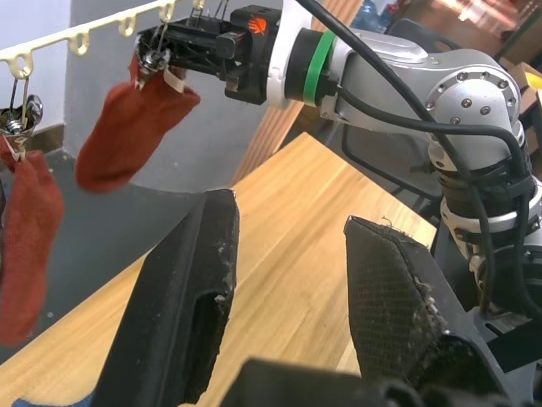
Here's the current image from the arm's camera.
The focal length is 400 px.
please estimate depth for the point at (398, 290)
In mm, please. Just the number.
73
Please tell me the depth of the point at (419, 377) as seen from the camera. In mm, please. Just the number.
64
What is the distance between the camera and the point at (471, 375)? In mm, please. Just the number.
61
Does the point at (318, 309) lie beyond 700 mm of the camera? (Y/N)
N
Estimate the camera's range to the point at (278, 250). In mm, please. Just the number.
472
